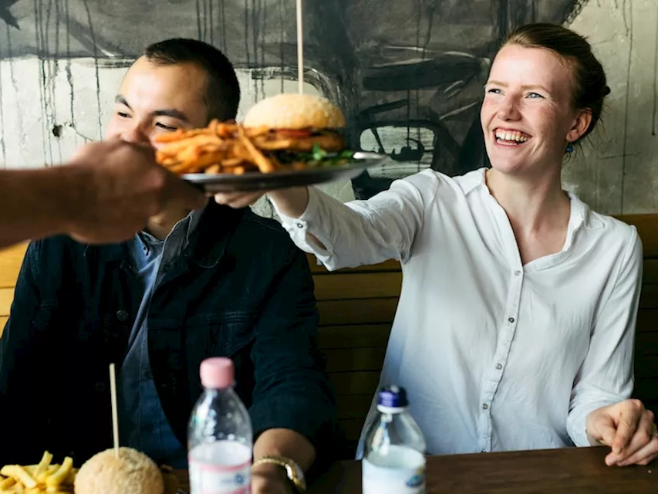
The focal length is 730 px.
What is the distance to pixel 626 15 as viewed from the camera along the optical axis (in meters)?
2.34

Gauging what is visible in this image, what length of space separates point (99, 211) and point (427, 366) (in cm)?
110

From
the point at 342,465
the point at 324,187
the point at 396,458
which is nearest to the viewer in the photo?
the point at 396,458

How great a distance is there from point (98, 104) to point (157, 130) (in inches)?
25.8

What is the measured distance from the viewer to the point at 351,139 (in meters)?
2.27

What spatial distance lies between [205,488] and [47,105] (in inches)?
59.5

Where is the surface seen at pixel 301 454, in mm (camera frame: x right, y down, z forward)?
(-52, 381, 1347)

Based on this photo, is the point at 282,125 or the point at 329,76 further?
the point at 329,76

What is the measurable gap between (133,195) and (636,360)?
1976 mm

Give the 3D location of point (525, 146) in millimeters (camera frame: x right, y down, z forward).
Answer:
(480, -247, 1839)

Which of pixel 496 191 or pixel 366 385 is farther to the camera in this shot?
pixel 366 385

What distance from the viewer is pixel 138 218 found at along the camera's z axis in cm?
102

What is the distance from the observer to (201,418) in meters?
1.08

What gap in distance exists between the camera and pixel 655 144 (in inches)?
95.9

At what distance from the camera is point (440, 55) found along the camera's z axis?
2.25 metres

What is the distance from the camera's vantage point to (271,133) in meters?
1.14

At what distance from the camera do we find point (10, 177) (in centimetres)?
87

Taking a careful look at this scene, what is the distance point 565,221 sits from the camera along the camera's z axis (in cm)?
196

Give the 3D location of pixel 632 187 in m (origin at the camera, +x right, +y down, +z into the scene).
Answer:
(0.98, -0.19, 2.45)

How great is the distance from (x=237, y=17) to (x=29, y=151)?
2.43 ft

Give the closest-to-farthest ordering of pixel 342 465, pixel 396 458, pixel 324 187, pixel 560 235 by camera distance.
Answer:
pixel 396 458 → pixel 342 465 → pixel 560 235 → pixel 324 187

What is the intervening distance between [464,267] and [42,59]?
1.33m

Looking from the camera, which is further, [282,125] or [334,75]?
[334,75]
